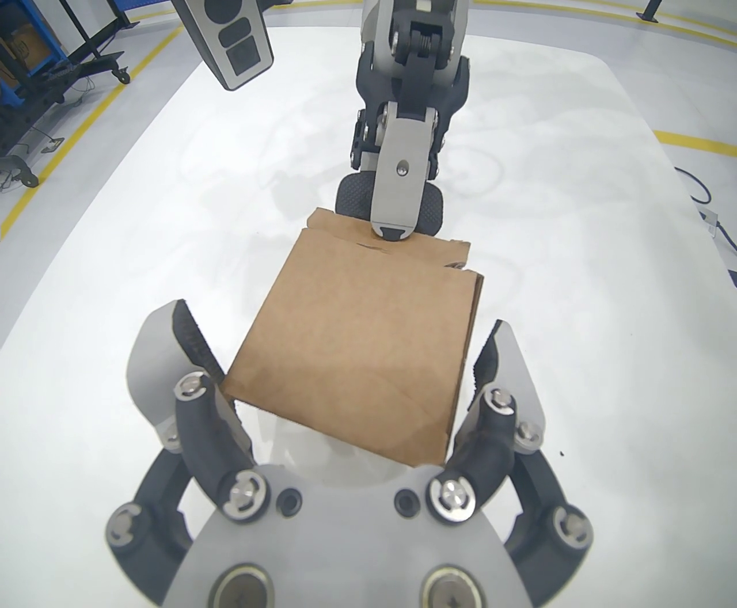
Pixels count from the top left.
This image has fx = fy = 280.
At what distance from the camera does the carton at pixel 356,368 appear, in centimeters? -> 10.5 cm.
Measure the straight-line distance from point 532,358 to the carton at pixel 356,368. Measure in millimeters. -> 143 mm.
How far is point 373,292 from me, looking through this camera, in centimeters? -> 11.9 cm.
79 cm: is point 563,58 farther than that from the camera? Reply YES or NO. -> NO.
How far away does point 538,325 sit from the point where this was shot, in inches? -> 7.5 in.
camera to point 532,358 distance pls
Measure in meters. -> 0.181 m.
